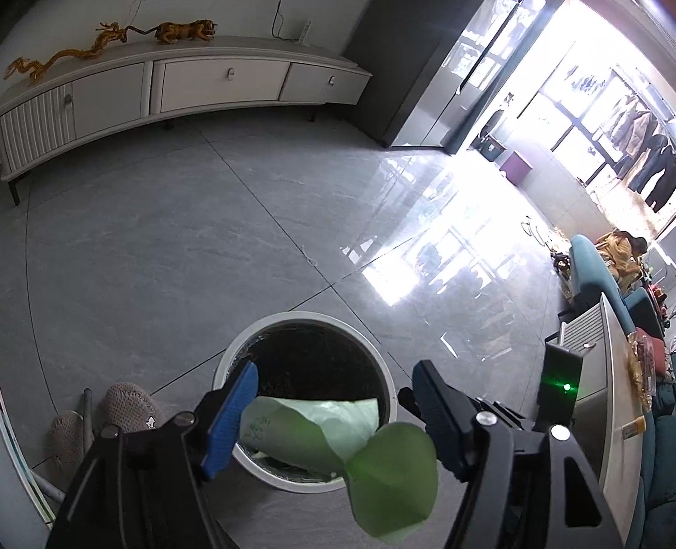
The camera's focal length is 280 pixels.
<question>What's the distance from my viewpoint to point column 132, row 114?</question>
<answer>Approximately 66.3 centimeters</answer>
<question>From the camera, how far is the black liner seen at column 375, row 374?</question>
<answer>Approximately 39.1 centimeters</answer>
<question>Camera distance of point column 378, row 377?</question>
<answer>Approximately 38.6 centimeters</answer>
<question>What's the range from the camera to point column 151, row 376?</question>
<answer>Approximately 45.5 centimeters</answer>
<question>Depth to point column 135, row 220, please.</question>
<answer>Approximately 64.1 centimeters</answer>
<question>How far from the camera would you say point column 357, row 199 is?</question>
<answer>Approximately 109.6 centimeters</answer>
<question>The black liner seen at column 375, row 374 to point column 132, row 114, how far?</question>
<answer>Approximately 111.1 centimeters</answer>
